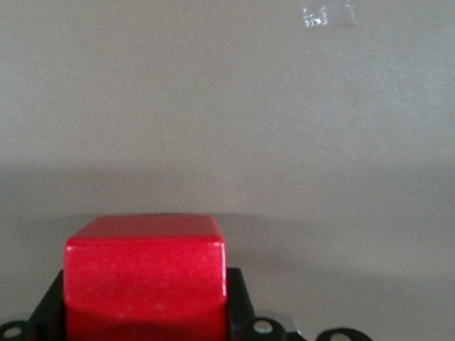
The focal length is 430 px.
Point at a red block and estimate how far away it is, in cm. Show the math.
Position in the image: (144, 275)
Edge pixels: (65, 301), (225, 301)
Apparent size = 225 - 65 = 160 px
True size ≈ 4.9 cm
Depth = focal length * true size / apparent size = 430 * 4.9 / 160 = 13.2 cm
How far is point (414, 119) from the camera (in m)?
0.190
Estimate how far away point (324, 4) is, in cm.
19.2
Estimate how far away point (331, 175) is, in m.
0.191
